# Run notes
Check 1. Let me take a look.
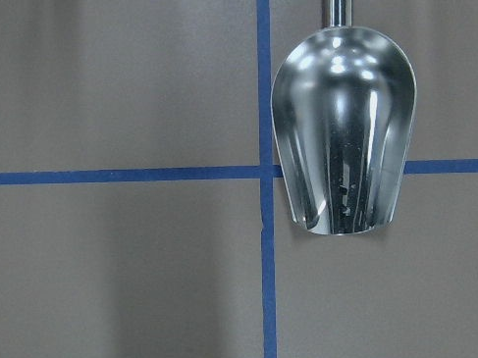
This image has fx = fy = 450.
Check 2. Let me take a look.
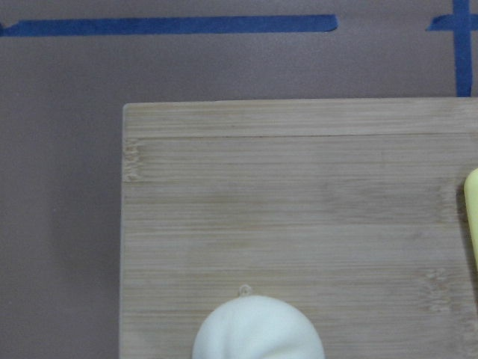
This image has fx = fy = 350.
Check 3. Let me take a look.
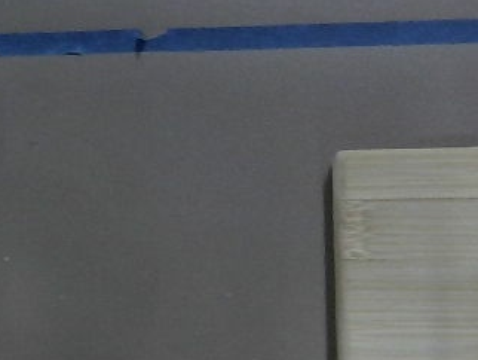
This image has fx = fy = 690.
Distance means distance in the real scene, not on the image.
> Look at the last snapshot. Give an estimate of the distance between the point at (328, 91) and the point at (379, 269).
About 3.0 inches.
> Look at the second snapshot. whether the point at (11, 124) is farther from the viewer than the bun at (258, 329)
Yes.
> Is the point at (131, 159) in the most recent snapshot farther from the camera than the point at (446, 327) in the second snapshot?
Yes.
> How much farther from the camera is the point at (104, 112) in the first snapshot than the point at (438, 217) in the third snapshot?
3.6 inches.
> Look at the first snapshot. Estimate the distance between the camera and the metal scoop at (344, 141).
About 12.4 inches.
